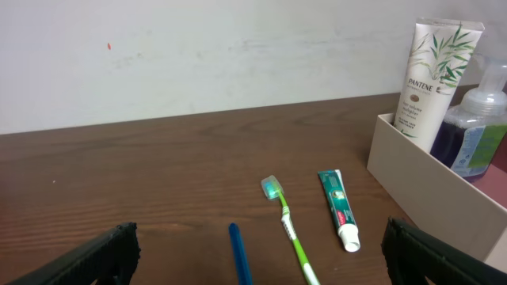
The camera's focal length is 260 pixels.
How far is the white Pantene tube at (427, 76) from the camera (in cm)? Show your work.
Physical size ≈ 13.0 cm
Opposite edges: (402, 133), (452, 20)
Size in pixels = √((452 − 402)² + (133 − 20)²) = 124 px
Depth = focal length × physical size ÷ size in pixels = 260 × 13.0 ÷ 124 = 27.3 cm
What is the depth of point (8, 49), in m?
0.51
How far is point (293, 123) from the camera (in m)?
0.55
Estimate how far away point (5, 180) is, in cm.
42.9
